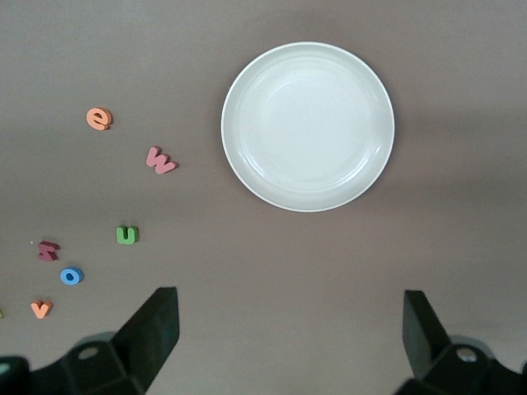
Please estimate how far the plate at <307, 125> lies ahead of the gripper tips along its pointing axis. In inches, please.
I'd say 11.9 inches.
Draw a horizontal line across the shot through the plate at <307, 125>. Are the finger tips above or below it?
The finger tips appear below the plate at <307, 125> in the shot.
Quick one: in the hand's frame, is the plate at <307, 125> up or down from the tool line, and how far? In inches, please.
Move 2.6 inches up.
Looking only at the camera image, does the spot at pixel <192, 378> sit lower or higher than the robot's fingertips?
In the camera image, the spot at pixel <192, 378> appears lower than the robot's fingertips.
